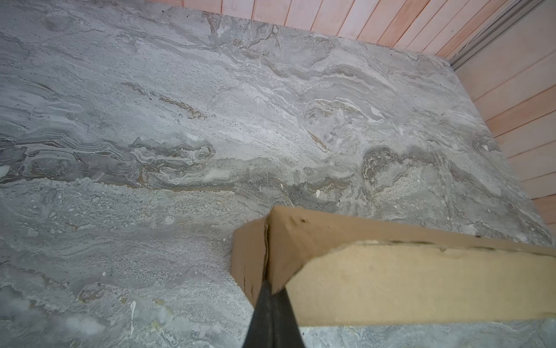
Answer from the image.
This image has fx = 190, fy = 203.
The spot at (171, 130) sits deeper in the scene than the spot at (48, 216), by 7 centimeters.
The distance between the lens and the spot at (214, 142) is 29 centimeters.
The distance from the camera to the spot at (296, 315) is 10 centimeters.
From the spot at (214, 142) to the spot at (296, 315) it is 25 centimeters.
